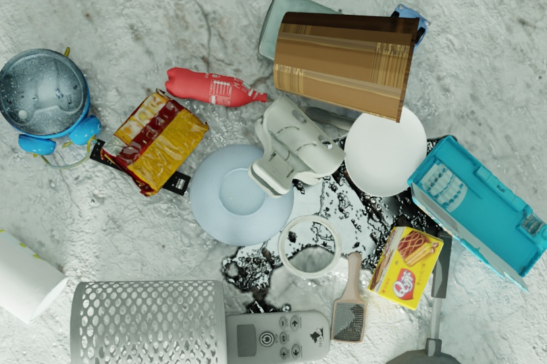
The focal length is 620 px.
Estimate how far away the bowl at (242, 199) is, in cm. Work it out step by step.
Edge pixels: (188, 195), (293, 195)
Physical size parallel to the image plane ~ 14.6 cm
Size in pixels = 293 - 188 = 105 px
Distance = focal length * physical size / size in pixels = 620 * 14.6 / 105 = 86.2 cm
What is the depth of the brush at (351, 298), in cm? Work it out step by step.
Edge pixels: (353, 251), (347, 342)
Physical size parallel to the image plane ~ 13.4 cm
Size in pixels = sqrt((353 - 347)**2 + (342 - 251)**2) = 91 px
Distance = focal length * physical size / size in pixels = 620 * 13.4 / 91 = 91.3 cm
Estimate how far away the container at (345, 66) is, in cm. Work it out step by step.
Edge pixels: (273, 65), (410, 65)
Physical size parallel to the image plane ~ 17.9 cm
Size in pixels = 410 - 273 = 137 px
Distance = focal length * physical size / size in pixels = 620 * 17.9 / 137 = 81.0 cm
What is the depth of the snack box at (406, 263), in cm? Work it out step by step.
Edge pixels: (420, 231), (390, 301)
Physical size parallel to the image plane ~ 10.9 cm
Size in pixels = sqrt((420 - 390)**2 + (301 - 231)**2) = 76 px
Distance = focal length * physical size / size in pixels = 620 * 10.9 / 76 = 88.9 cm
